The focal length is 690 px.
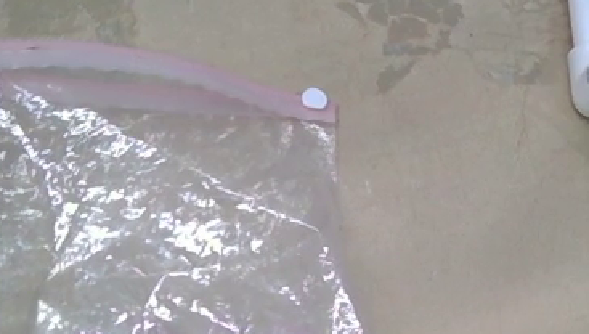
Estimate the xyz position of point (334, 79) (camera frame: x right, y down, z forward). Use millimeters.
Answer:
(27, -55, 452)

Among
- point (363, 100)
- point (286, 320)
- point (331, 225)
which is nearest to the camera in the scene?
point (286, 320)

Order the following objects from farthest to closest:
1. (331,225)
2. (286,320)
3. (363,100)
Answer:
1. (363,100)
2. (331,225)
3. (286,320)

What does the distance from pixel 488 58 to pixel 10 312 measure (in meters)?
0.331

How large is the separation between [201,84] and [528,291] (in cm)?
23.4

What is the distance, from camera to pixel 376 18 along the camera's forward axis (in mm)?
474

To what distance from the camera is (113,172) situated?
41.5cm

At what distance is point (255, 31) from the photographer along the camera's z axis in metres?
0.463

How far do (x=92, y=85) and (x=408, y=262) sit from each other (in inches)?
8.42

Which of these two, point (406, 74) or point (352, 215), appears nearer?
point (352, 215)

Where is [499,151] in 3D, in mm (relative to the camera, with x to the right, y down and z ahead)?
(134, -10, 440)

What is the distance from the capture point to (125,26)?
456 millimetres

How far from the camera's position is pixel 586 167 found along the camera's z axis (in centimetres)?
44.0

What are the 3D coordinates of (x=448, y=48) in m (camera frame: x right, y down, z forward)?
(0.105, -0.079, 0.469)

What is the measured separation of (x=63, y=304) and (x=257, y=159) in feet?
0.440

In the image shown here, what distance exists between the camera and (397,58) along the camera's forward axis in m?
0.462

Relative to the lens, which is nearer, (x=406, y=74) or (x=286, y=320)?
(x=286, y=320)

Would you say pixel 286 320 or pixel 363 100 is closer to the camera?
pixel 286 320

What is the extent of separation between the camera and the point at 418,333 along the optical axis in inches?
15.30

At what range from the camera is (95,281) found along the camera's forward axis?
1.271 feet

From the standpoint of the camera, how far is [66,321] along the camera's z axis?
37.7 cm

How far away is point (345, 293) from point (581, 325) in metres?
0.147

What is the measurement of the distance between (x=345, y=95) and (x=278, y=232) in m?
0.102
